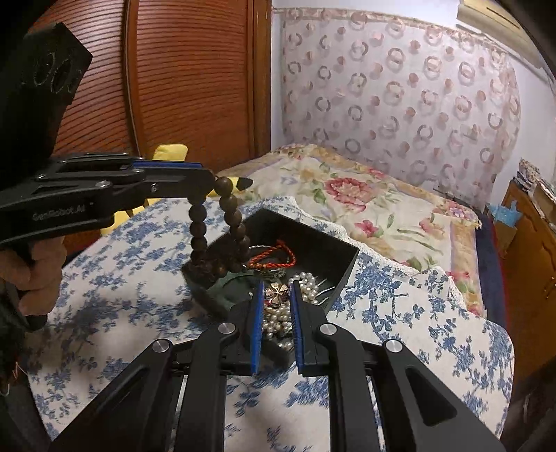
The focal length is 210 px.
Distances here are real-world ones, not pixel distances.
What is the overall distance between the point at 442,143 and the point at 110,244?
82.47 inches

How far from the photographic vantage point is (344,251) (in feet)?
0.70

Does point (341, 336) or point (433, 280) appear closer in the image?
point (341, 336)

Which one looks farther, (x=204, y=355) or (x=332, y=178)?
(x=332, y=178)

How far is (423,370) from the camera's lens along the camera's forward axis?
0.161ft

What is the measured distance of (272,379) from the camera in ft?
0.52

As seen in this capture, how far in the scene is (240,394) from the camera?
0.15m

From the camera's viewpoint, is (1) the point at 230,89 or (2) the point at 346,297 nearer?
(2) the point at 346,297

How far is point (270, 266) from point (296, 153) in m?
1.14

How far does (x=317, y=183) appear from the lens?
1.04 metres

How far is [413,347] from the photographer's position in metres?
0.17

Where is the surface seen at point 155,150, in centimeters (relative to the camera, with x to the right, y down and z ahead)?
(-51.0, -35.2, 74.4)

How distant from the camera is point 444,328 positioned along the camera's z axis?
0.18m

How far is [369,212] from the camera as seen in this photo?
852mm

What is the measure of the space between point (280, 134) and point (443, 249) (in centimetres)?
196.9

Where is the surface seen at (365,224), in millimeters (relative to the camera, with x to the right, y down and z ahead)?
(345, -40, 788)

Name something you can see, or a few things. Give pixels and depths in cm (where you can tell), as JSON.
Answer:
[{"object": "red cord bracelet", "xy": [274, 257]}, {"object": "rose-gold flower charm", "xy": [276, 295]}, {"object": "black tray", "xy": [312, 239], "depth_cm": 23.4}, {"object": "blue-flowered bedspread", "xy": [121, 278], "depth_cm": 24.1}]

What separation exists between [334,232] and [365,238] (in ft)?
0.42
